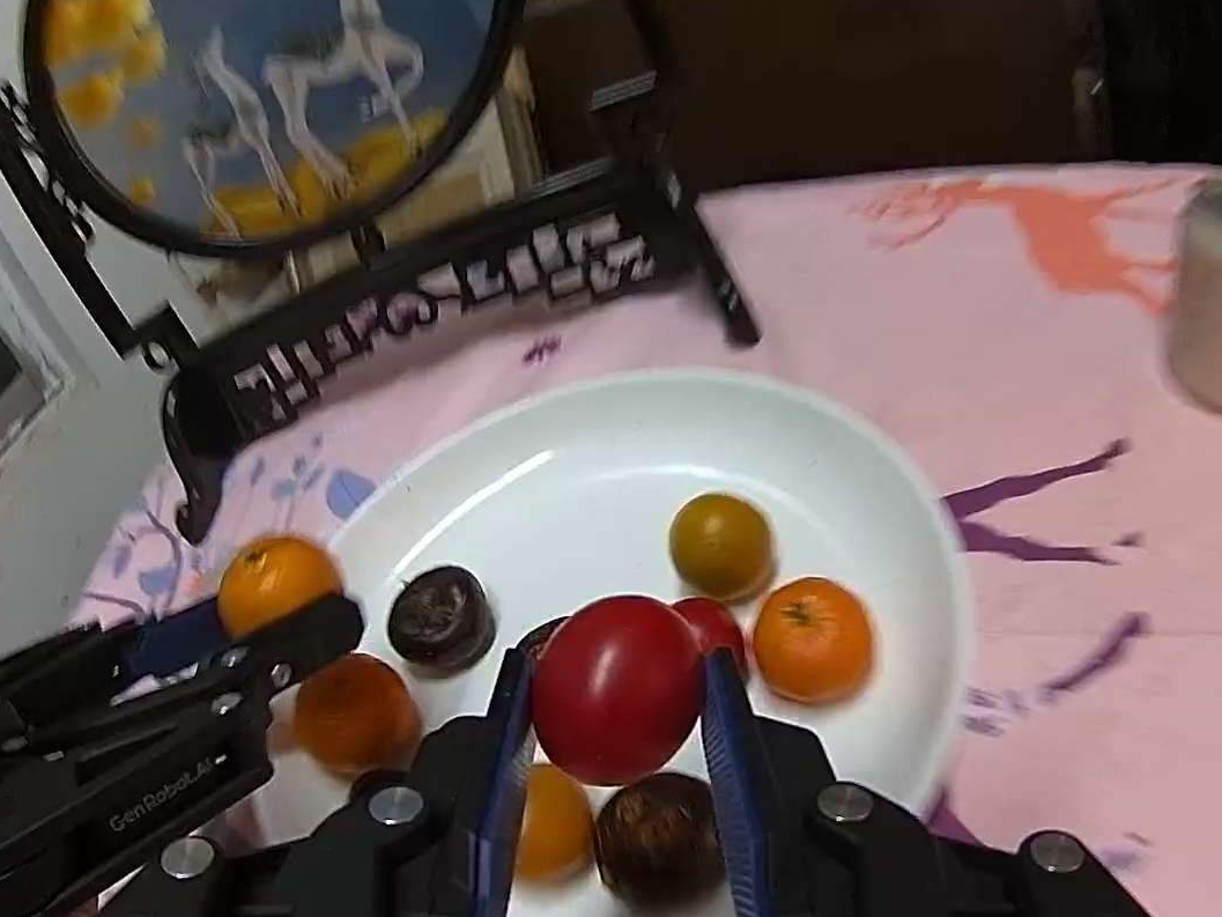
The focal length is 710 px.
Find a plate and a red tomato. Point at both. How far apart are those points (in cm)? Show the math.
Plate: at (865, 453), depth ≈ 24.3 cm
Red tomato: at (619, 687), depth ≈ 10.7 cm
Gap in the image plane ≈ 9.7 cm
Depth gap = 24.3 − 10.7 = 13.6 cm
Distance = √(gap in the image plane² + depth gap²) = √(9.7² + 13.6²) = 16.7 cm
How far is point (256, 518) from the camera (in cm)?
40.3
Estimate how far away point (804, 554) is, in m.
0.25
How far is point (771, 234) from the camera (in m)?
0.44
